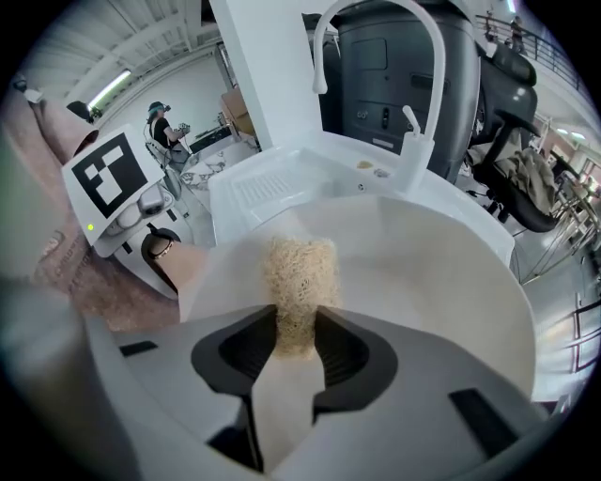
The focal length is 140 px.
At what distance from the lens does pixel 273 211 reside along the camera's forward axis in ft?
1.201

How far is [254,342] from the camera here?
7.4cm

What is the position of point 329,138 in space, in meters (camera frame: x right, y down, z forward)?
(0.108, -0.357, 0.442)

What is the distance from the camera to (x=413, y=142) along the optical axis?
0.586ft

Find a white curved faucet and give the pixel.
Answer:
(439, 75)

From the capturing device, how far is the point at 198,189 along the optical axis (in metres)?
0.678

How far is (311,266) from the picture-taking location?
0.098 m

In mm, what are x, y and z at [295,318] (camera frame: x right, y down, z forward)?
(-3, 59, 95)

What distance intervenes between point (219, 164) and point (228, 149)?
0.316 ft

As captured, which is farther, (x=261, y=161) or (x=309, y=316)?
(x=261, y=161)

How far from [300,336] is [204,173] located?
86.8 centimetres

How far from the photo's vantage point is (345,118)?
551 mm

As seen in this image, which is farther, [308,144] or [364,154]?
[308,144]

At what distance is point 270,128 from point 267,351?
0.600m

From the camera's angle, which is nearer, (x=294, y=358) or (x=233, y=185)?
(x=294, y=358)

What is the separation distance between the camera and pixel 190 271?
0.116 meters

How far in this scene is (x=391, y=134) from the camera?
425 mm

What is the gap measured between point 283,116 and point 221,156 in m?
0.427
